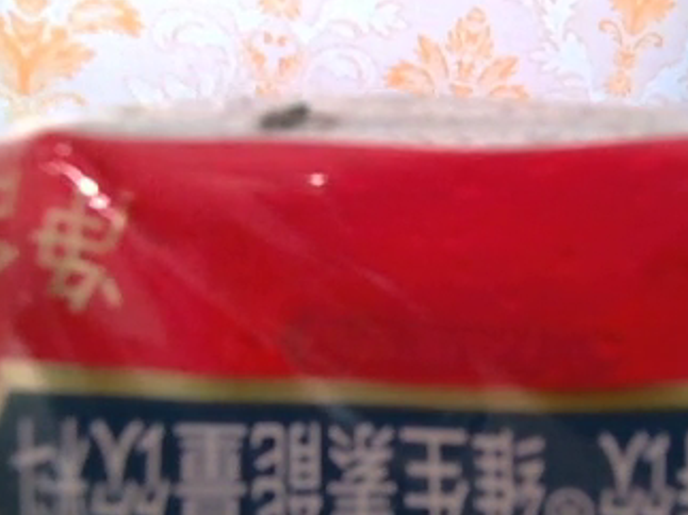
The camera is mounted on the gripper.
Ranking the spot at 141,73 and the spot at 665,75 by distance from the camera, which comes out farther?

the spot at 665,75

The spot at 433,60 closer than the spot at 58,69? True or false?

false

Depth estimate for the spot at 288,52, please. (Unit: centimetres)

about 28.7 centimetres

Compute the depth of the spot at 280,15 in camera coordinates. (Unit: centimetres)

about 28.3 centimetres

